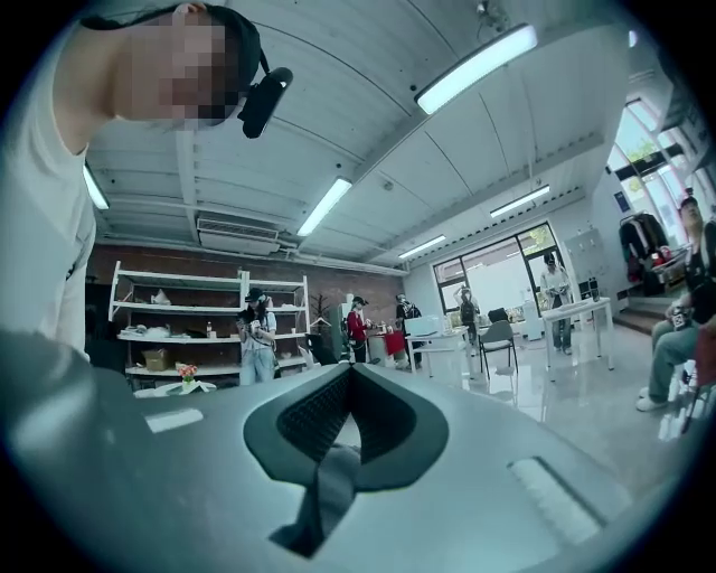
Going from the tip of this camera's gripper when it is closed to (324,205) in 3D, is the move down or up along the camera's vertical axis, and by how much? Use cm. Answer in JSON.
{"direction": "up", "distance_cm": 96.8}

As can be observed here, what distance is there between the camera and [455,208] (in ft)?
8.862

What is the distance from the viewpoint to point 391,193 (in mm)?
2388

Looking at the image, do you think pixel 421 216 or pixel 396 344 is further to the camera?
pixel 396 344

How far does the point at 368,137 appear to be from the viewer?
4.824ft

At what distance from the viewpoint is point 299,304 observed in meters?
3.271

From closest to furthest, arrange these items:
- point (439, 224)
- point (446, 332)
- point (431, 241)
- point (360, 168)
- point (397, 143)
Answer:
1. point (397, 143)
2. point (360, 168)
3. point (446, 332)
4. point (439, 224)
5. point (431, 241)

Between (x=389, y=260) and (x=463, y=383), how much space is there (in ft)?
11.879

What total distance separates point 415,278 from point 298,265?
140.31 inches

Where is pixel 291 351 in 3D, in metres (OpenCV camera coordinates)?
(-1.204, 1.328, 2.901)

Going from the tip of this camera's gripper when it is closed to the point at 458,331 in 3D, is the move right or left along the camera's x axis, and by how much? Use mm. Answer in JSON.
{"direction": "right", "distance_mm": 1372}

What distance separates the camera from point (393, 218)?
3085mm

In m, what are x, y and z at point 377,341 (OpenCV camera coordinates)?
(0.493, 1.419, 3.767)

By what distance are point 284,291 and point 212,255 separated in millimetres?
1547

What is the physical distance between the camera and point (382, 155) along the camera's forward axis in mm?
1517

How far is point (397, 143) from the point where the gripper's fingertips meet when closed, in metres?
1.906

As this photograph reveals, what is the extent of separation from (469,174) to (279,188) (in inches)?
107.29

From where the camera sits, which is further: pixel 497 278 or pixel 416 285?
pixel 416 285

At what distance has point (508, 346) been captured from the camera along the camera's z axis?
183.0 cm

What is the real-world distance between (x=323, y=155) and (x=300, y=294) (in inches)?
98.31

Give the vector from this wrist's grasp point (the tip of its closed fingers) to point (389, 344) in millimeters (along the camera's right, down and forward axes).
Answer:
(786, 1422, 3642)

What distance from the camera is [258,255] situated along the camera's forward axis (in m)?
2.979

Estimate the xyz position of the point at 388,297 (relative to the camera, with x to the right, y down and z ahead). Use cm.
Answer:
(98.2, 50.0, 504.2)

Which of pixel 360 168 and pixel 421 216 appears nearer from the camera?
pixel 360 168

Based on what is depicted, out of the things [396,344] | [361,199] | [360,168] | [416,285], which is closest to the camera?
[360,168]

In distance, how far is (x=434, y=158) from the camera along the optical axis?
176.3cm

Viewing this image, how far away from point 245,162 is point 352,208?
169.5 centimetres
